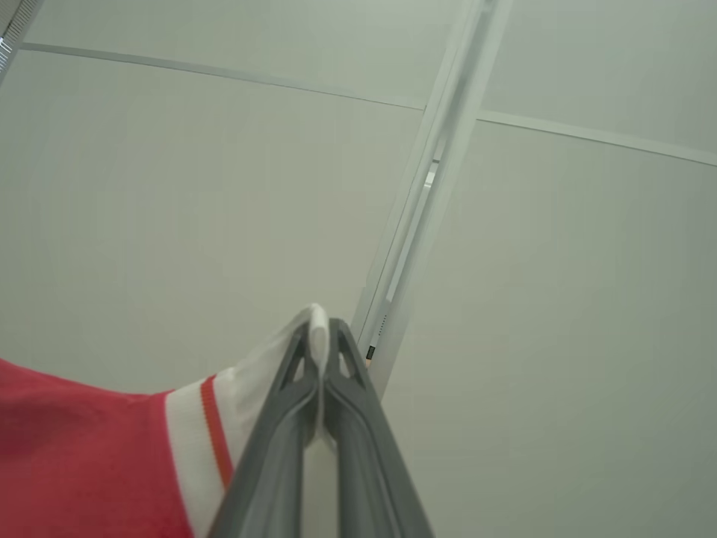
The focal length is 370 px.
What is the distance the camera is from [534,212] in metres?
0.57

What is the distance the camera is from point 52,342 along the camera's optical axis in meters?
0.65

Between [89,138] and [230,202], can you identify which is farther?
[89,138]

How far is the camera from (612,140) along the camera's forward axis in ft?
1.89

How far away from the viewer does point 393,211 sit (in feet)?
2.01

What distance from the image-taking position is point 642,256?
523 mm

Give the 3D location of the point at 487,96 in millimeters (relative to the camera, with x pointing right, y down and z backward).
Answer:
(204, -276, -637)

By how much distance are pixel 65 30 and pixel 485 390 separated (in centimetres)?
112.1

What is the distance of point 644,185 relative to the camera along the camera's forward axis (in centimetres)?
55.1

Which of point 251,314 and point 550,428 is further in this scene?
point 251,314

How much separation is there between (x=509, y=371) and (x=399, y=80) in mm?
517

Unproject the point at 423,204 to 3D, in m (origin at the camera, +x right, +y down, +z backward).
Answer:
(0.099, -0.100, -0.605)

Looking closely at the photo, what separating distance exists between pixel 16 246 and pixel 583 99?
1121mm

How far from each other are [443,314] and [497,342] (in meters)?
0.08

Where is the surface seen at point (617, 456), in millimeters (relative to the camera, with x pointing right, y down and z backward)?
(316, 230, -458)

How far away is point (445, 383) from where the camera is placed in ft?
1.71

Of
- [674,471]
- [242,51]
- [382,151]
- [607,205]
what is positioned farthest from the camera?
[242,51]

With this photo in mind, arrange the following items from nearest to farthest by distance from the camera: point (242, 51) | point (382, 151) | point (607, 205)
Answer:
1. point (607, 205)
2. point (382, 151)
3. point (242, 51)

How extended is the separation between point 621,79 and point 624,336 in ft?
1.27

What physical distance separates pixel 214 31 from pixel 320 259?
1.827 feet

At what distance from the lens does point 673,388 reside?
0.47 metres

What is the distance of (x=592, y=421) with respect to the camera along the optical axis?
0.48m

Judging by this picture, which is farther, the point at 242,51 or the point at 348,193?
the point at 242,51
